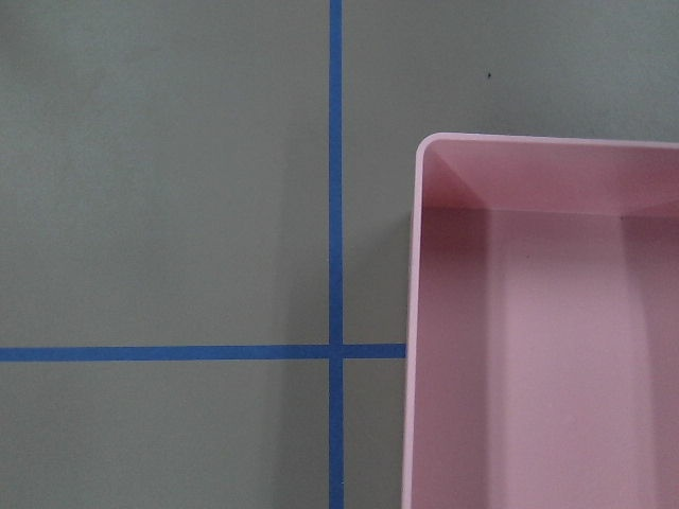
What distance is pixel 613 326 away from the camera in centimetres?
35.2

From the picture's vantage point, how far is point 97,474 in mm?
342

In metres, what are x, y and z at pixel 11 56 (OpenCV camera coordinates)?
(-0.277, -0.169, 0.413)

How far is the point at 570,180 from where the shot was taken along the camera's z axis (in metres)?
0.320

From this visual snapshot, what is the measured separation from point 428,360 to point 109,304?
23.7 cm

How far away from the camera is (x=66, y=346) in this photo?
36.1 centimetres

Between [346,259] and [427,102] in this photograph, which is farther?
[427,102]

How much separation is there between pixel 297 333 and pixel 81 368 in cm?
15.9

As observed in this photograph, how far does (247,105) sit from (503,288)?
245 millimetres

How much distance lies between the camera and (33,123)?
39.9 cm

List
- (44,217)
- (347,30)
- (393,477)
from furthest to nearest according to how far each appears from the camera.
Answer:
1. (347,30)
2. (44,217)
3. (393,477)

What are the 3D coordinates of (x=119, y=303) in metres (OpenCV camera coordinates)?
(-0.164, 0.035, 0.367)

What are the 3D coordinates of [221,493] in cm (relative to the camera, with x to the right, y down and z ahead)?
(-8.1, 16.2, 33.8)

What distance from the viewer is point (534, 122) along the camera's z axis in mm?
388

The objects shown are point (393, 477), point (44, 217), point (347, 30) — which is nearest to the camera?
point (393, 477)

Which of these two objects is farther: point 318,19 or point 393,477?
point 318,19

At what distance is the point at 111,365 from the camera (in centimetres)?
35.8

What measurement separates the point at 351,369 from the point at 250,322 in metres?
0.081

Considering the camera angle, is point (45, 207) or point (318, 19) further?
point (318, 19)

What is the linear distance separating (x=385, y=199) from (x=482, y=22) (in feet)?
0.570

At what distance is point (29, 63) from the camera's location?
0.411 m

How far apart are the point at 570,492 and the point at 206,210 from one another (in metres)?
0.327

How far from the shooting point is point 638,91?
15.39 inches
